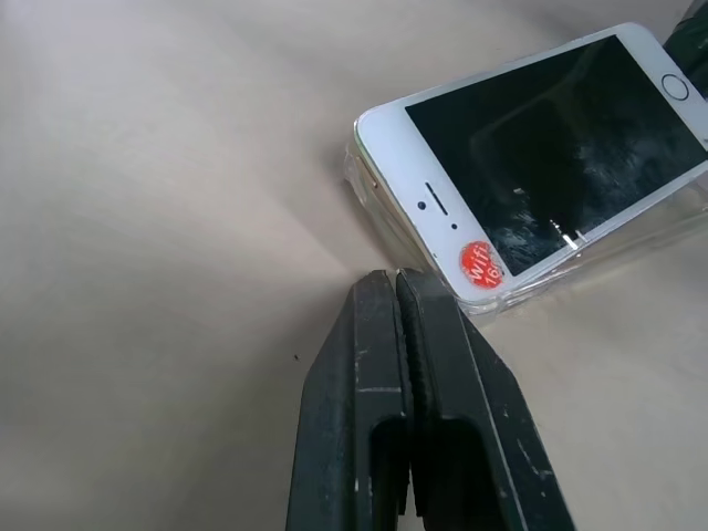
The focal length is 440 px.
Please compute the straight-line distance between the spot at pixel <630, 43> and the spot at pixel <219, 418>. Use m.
0.160 m

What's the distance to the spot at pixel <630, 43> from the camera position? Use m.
0.136 m

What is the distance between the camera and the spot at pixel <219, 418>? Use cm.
8.7 cm

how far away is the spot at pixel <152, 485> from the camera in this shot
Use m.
0.080 m

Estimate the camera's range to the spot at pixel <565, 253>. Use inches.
4.2 in

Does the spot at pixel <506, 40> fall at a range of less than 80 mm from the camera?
No

